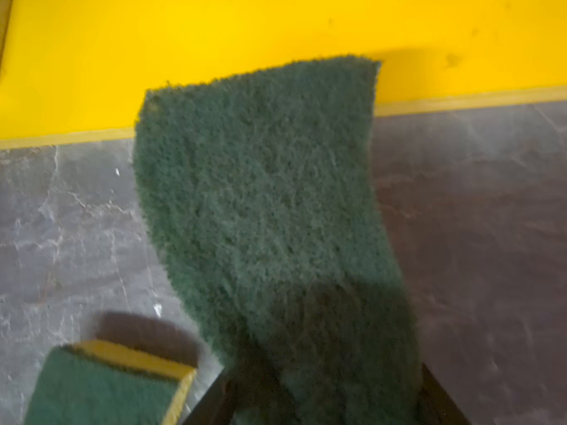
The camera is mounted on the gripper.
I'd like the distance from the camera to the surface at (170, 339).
approximately 151 mm
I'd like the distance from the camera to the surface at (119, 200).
approximately 175 mm
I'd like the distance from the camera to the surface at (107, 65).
approximately 177 mm
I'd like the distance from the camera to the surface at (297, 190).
approximately 76 mm
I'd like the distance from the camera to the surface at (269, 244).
approximately 77 mm
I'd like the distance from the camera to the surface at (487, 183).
approximately 116 mm
